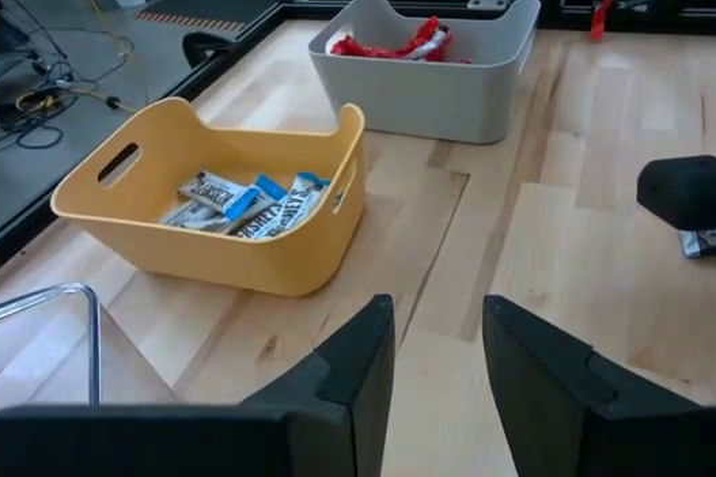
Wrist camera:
Prompt: How far would the fingers have to move in a straight line to touch the grey basket at (439, 101) (m)?
Response: 0.303m.

Prompt: lateral offset of the orange bin at (116, 193) from the gripper fingers (m)?
Response: Left: 0.235m.

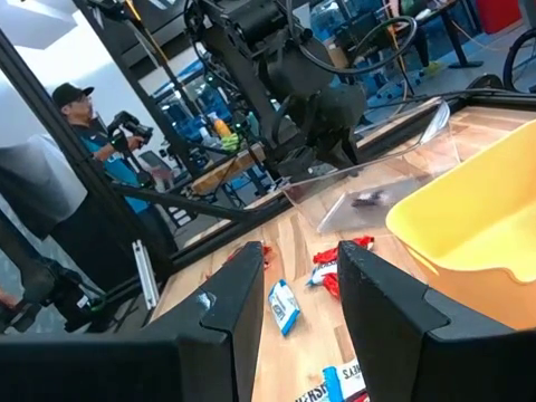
Prompt: How far would the fingers have to move in a straight line to touch the orange basket at (514, 230) (m)?
Response: 0.327m.

